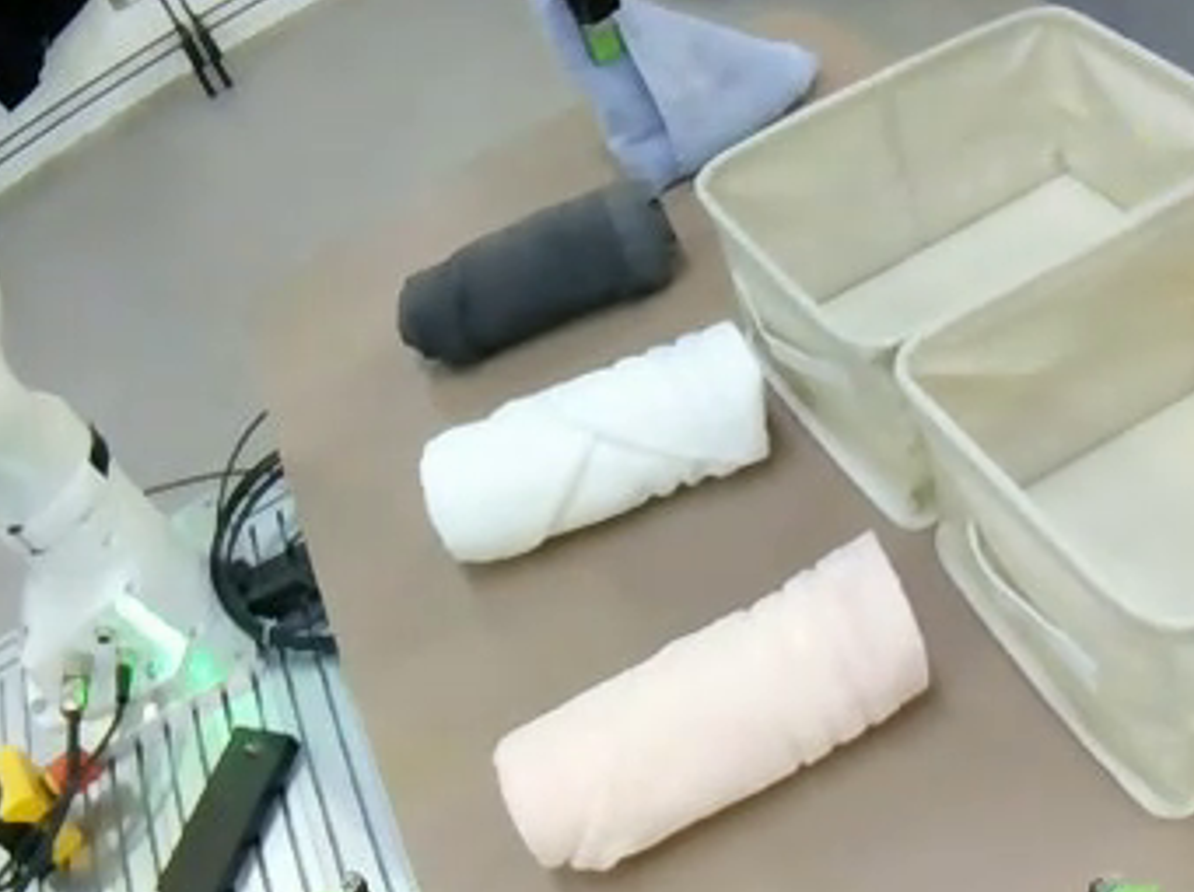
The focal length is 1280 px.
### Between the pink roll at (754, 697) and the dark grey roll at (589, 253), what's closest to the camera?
The pink roll is closer to the camera.

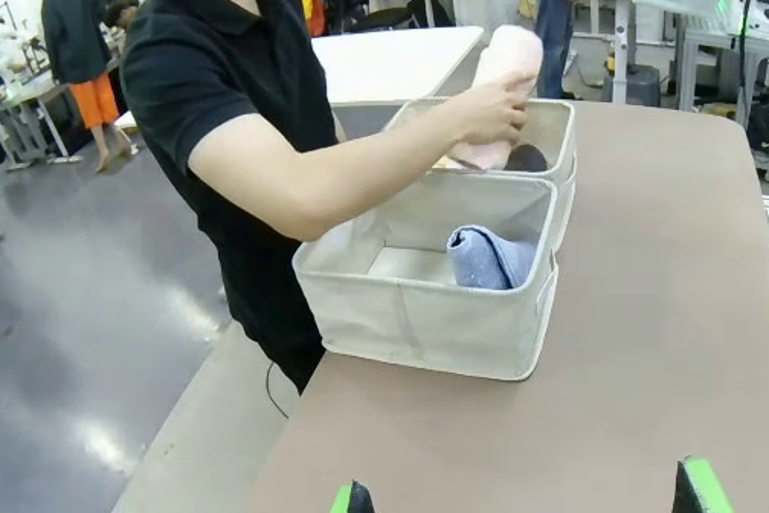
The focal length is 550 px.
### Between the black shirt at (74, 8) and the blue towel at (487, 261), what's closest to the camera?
The blue towel is closer to the camera.

